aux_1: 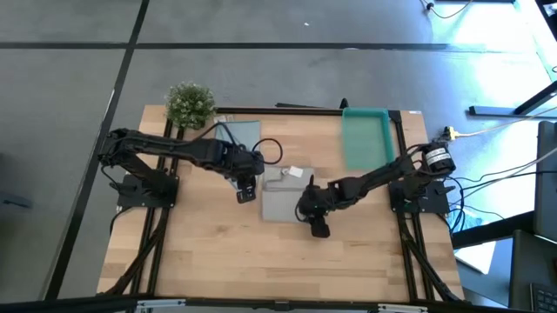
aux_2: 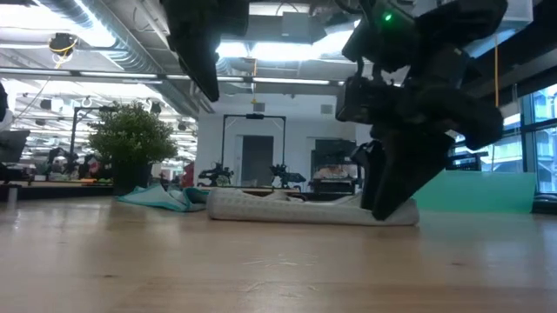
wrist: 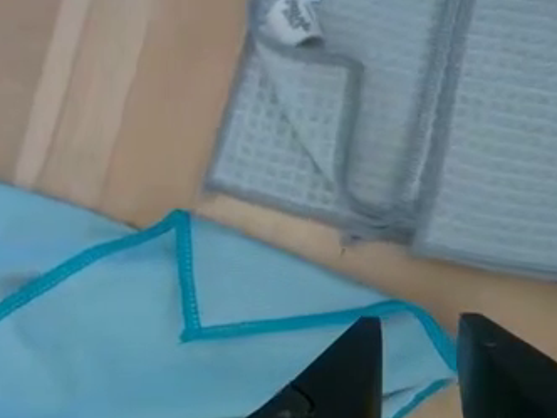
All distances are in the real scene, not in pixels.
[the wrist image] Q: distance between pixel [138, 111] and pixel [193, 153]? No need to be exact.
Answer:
3 cm
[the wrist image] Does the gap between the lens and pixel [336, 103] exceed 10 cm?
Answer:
yes
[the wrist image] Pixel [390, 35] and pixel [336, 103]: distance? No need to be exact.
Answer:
4 cm
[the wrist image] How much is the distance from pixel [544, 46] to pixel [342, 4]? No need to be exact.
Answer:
10 cm
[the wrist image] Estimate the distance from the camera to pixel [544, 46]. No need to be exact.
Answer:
24 cm
